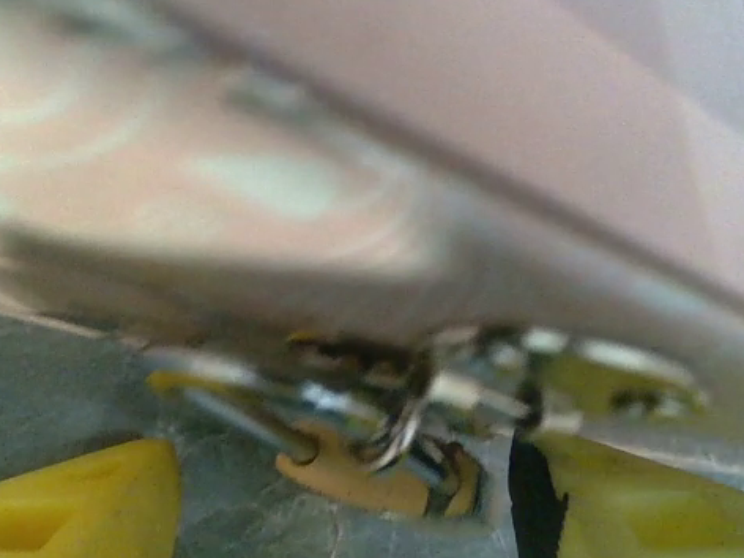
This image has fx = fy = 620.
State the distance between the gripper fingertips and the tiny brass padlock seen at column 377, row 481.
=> 0.006m
